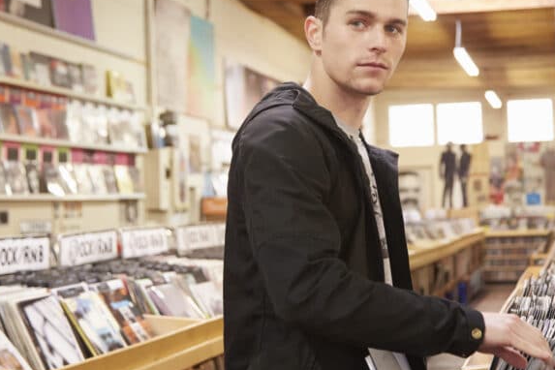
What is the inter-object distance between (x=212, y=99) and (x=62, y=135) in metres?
4.01

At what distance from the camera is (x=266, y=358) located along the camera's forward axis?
1702mm

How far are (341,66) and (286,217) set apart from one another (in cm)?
41

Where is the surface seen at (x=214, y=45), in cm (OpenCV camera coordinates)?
(-86, -192, 1201)

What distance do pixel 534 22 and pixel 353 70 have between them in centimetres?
1346

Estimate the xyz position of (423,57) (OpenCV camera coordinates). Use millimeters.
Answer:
(2987, -2603, 17698)

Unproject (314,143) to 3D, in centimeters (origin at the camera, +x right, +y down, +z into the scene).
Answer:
(7, -8, 169)

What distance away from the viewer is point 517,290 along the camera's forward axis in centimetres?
345

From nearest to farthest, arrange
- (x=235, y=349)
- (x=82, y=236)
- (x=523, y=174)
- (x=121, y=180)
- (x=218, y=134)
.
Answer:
(x=235, y=349) → (x=82, y=236) → (x=121, y=180) → (x=218, y=134) → (x=523, y=174)

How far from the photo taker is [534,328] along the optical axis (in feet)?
5.45

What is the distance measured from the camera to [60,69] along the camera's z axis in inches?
322

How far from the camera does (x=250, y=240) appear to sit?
5.46 feet

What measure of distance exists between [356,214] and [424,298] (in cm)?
30

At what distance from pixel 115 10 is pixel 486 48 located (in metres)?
9.39

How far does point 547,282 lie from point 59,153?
5.91 m

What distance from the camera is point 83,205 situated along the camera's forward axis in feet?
28.3

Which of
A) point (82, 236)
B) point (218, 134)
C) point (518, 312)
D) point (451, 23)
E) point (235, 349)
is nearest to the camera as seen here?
point (235, 349)

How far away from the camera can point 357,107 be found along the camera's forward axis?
6.18 feet

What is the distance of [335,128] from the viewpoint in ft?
5.73

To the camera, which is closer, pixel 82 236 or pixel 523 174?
pixel 82 236

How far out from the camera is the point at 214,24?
39.3ft

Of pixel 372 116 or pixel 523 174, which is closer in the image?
pixel 523 174
